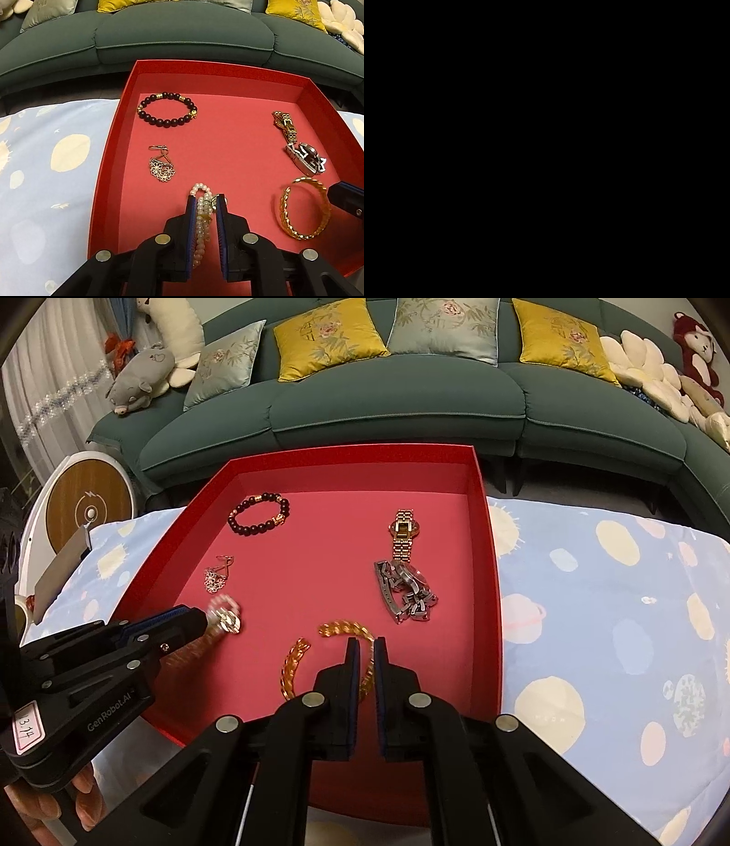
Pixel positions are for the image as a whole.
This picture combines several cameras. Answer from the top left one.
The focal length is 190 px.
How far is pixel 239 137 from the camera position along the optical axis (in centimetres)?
20.5

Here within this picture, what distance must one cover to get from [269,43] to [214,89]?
614 millimetres

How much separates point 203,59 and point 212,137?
593mm

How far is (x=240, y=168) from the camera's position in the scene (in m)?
0.180

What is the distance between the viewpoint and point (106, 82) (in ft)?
3.182

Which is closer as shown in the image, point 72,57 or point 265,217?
point 265,217

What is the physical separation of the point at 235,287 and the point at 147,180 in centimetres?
11.3

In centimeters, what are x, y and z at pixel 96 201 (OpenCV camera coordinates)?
(-5.0, 3.0, 10.2)

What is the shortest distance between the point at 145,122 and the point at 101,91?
0.839 meters

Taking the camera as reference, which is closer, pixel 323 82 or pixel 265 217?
pixel 265 217

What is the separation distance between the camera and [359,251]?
111 mm

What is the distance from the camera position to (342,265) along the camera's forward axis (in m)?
0.105

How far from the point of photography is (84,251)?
12.4 centimetres

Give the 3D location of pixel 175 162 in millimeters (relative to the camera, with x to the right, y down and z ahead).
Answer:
(-6, 13, 181)

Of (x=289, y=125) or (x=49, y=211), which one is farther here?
(x=289, y=125)

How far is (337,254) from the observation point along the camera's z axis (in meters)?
0.116

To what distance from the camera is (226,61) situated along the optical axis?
711 mm
